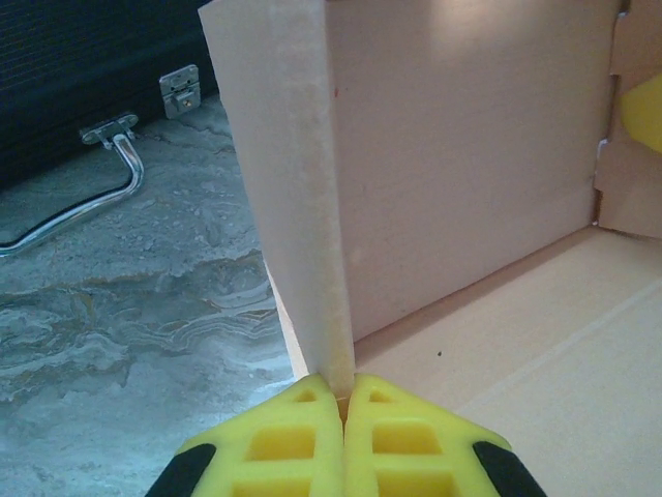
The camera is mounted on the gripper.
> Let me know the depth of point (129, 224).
Roughly 26.5 cm
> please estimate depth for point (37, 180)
Roughly 25.9 cm
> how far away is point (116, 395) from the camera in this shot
Roughly 23.2 cm
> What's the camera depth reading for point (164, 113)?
Roughly 27.7 cm
